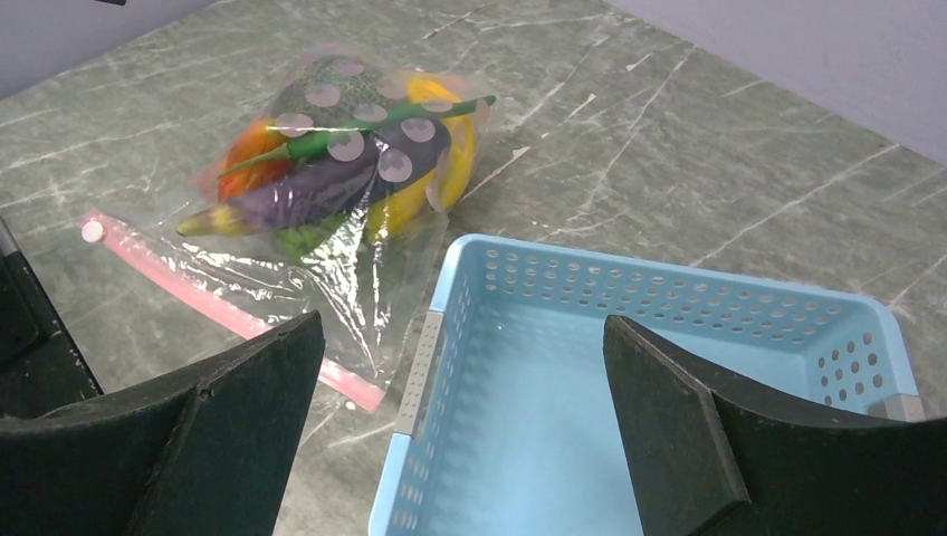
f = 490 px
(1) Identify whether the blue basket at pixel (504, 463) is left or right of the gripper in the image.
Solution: Right.
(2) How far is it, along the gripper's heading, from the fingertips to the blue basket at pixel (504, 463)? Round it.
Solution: 3 cm.
